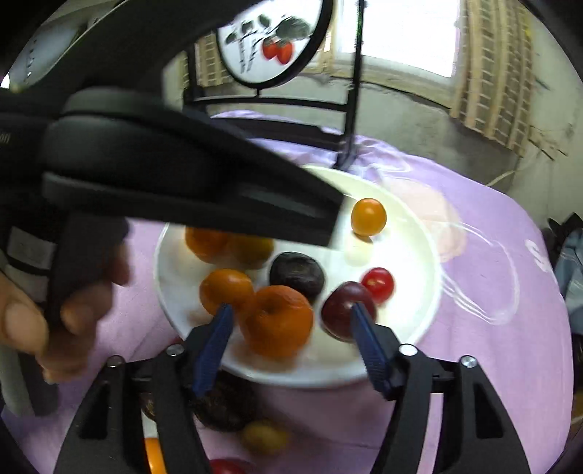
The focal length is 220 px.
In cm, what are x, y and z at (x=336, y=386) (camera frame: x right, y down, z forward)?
(3.0, 9.5, 13.2)

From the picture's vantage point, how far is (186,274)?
17.8 cm

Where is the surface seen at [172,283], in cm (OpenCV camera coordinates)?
(-9.4, 2.8, 15.8)

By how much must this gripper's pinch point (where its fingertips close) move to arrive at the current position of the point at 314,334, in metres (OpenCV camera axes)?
(0.015, 0.026, 0.024)

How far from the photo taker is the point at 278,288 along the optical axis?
0.133 meters

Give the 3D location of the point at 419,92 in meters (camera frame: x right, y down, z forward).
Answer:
(0.491, -0.605, 0.611)

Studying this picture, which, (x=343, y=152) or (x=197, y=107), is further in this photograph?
(x=197, y=107)

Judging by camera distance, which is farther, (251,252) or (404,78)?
(404,78)

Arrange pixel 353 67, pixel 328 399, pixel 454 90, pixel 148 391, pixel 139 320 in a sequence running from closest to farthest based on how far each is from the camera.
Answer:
pixel 148 391 < pixel 328 399 < pixel 139 320 < pixel 353 67 < pixel 454 90

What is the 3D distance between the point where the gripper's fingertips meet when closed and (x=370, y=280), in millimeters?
66

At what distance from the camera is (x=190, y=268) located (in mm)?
185

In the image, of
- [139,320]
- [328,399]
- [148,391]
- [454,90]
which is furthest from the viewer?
[454,90]

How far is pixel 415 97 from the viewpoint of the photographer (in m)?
0.633

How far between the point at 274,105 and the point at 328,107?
804mm

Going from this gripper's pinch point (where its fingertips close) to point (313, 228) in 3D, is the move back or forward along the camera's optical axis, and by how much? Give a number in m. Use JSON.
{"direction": "back", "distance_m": 0.058}

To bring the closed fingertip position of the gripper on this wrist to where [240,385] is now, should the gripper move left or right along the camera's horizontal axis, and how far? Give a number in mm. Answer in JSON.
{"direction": "left", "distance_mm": 32}

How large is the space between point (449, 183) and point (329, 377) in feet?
1.236

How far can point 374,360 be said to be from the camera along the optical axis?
79mm

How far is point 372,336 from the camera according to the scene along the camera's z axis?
8.7cm

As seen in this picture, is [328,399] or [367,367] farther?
[328,399]

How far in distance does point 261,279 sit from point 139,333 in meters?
0.119

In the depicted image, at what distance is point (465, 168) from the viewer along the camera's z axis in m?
0.704

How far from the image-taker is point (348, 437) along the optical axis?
0.105m

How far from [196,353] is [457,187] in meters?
0.427

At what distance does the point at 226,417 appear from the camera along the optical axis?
0.100m

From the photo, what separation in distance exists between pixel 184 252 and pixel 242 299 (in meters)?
0.088

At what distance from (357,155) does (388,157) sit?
64 mm
